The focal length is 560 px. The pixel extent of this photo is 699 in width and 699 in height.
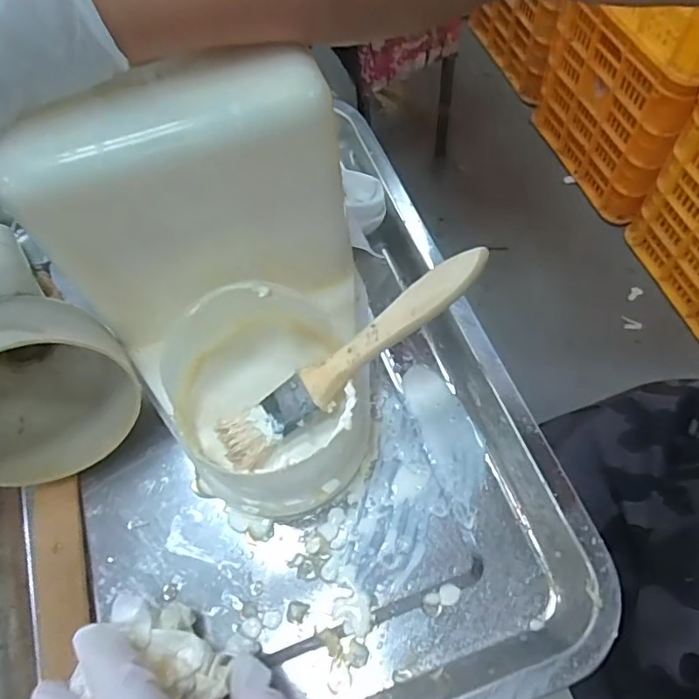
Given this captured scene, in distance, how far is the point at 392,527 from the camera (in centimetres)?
28.5

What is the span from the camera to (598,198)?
131.1 cm

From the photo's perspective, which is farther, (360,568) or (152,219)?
(360,568)

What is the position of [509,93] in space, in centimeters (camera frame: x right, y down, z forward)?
(41.7, -66.7, 147.2)

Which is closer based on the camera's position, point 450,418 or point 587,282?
point 450,418

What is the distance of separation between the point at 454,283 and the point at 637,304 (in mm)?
1101

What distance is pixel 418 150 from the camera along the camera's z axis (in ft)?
4.49

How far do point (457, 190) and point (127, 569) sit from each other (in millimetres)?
1193

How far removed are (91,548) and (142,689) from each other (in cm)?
10.3

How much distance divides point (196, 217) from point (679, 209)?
1.12 m

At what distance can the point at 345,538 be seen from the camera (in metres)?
0.28

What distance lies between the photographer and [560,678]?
0.23 m

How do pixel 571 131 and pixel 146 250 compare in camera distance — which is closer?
pixel 146 250

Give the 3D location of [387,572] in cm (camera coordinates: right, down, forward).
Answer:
(1.9, 10.9, 27.5)

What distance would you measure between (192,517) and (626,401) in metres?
0.32

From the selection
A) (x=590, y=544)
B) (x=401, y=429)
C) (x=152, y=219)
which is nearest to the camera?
(x=152, y=219)

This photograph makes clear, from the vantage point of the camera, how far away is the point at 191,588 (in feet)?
0.92

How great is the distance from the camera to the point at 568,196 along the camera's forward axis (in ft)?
4.39

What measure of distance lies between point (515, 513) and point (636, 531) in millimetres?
136

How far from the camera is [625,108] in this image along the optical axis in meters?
1.11

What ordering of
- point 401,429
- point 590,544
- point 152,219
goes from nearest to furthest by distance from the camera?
point 152,219 → point 590,544 → point 401,429

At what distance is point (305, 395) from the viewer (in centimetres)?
25.9

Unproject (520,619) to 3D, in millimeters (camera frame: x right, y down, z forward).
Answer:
(80, 127, 263)
